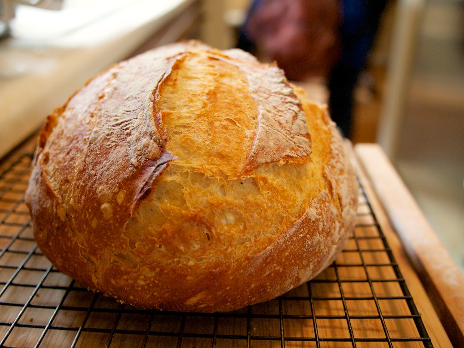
The breadth of the loaf of bread at (190, 183) is about 215 millimetres.
